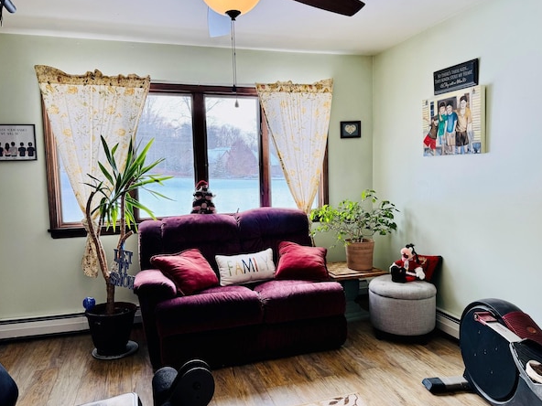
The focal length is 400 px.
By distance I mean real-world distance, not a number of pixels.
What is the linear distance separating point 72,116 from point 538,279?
3.65 meters

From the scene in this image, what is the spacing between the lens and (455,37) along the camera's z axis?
311 cm

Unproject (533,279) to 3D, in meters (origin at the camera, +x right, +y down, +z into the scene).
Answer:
(1.67, 0.49, 2.58)

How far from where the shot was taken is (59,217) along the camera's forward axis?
3.45 m

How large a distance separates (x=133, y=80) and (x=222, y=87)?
0.80 m

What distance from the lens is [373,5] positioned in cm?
285

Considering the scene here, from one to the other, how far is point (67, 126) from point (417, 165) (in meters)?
3.05

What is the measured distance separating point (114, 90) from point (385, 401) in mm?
3137

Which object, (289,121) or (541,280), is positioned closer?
(541,280)

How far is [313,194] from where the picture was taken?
4.01m

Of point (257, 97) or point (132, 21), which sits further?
point (257, 97)

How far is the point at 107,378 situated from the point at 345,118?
3173mm

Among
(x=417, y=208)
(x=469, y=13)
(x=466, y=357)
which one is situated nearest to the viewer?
(x=466, y=357)

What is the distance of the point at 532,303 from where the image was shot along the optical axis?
260 centimetres

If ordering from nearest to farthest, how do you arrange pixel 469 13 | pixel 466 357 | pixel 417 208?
pixel 466 357
pixel 469 13
pixel 417 208

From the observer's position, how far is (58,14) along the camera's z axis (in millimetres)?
2843

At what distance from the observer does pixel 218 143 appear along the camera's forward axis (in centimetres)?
386

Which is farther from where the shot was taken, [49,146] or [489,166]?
[49,146]

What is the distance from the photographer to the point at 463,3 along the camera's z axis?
288 cm

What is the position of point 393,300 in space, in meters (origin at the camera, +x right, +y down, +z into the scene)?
(0.96, 0.77, 3.17)

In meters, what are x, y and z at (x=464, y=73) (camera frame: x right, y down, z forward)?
(1.44, -0.97, 3.01)

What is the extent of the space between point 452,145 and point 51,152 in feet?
10.8

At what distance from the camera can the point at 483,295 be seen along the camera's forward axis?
297cm
